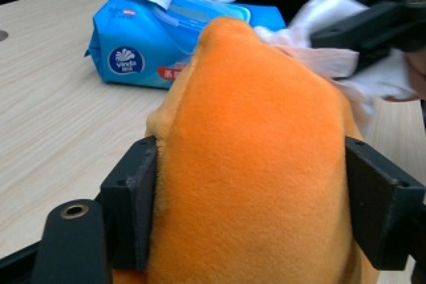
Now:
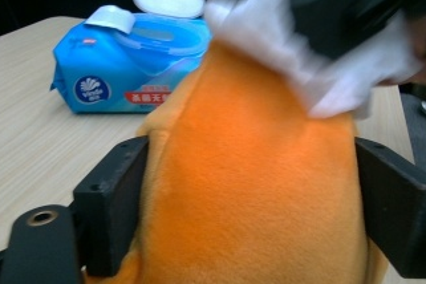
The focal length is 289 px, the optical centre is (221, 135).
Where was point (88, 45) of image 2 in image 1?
[127, 16]
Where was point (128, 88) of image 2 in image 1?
[162, 63]
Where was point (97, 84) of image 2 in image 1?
[132, 55]
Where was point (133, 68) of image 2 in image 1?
[170, 44]
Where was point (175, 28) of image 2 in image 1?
[211, 10]
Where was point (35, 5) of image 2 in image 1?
out of view
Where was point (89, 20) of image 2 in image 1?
out of view
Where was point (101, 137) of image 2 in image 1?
[130, 108]
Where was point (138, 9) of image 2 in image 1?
out of view
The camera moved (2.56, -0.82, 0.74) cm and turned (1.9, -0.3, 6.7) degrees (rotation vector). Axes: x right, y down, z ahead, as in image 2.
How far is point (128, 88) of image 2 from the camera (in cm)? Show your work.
In image 1: (162, 63)
Lens distortion: small
Without the rotation = (162, 63) rotated by (-1.9, 0.3, -6.7) degrees = (157, 80)
Shift in x = 157 - 128 = 29 px
Pixels from centre = 157 - 221 = -64 px
Depth = (focal length * move right - pixels from centre * move ahead) / shift = (289 * 2.56 - (-64) * 0.74) / 29 = (739.84 - (-47.36)) / 29 = 787.2 / 29 = 27.1 cm
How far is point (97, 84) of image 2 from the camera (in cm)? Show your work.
In image 1: (132, 55)
Lens distortion: small
Without the rotation = (132, 55) rotated by (-1.9, 0.3, -6.7) degrees = (126, 76)
Shift in x = 126 - 97 = 29 px
Pixels from centre = 126 - 221 = -95 px
Depth = (focal length * move right - pixels from centre * move ahead) / shift = (289 * 2.56 - (-95) * 0.74) / 29 = (739.84 - (-70.3)) / 29 = 810.14 / 29 = 27.9 cm
